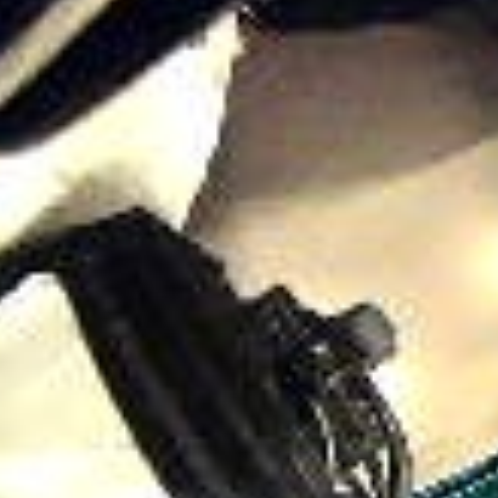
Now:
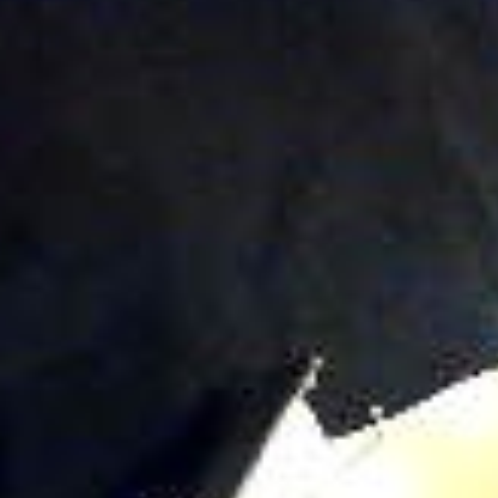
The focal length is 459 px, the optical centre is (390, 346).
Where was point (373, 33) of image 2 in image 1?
out of view
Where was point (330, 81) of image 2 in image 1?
out of view
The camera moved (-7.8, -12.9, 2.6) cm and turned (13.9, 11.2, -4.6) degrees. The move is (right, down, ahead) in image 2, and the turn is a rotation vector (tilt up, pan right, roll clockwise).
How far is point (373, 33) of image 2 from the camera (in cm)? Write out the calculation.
Same point in image 1: out of view, so can't triangulate
Depth ≈ 7.7 cm
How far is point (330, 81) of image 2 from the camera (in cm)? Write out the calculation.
Same point in image 1: out of view, so can't triangulate
Depth ≈ 7.4 cm
